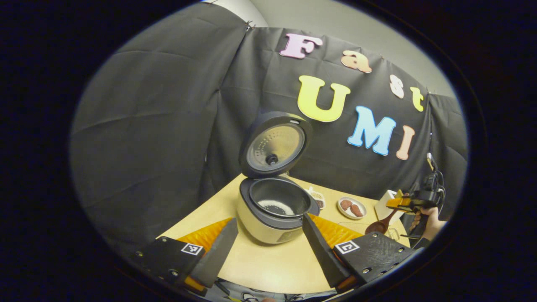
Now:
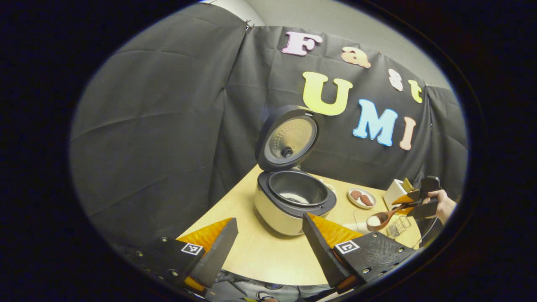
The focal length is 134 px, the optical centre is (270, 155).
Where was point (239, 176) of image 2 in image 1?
[228, 179]
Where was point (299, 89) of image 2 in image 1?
[294, 93]
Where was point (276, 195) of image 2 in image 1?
[254, 203]
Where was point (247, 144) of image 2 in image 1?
[239, 148]
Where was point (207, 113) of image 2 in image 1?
[200, 114]
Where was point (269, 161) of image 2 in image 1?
[252, 168]
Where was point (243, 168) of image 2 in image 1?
[234, 171]
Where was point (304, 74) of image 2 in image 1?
[301, 77]
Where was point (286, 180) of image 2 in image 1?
[268, 188]
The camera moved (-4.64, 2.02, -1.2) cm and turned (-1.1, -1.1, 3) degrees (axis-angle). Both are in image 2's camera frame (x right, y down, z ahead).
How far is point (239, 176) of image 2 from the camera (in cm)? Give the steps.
Same point in image 1: (228, 179)
Lens distortion: small
Corrected for the turn = (228, 179) rotated by (1.1, 1.1, -3) degrees = (232, 178)
Parallax in x = 232 − 239 = -7 px, too small to triangulate
Depth ≈ 107.6 cm
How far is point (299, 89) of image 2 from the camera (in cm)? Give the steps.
Same point in image 1: (294, 93)
Lens distortion: too large to triangulate
Depth ≈ 81.6 cm
